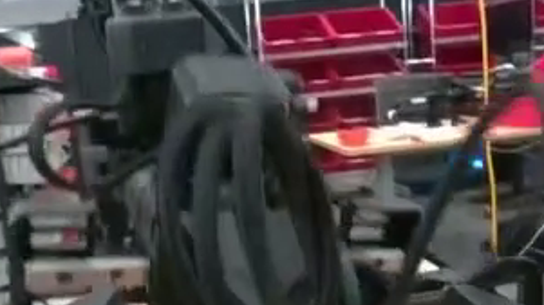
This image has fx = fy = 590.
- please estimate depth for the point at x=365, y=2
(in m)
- 4.22 m
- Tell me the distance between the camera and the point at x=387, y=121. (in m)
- 2.75 m
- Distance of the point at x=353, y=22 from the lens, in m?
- 3.88 m
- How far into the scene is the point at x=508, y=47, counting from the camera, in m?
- 3.68 m
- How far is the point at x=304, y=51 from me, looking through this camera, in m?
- 3.76 m
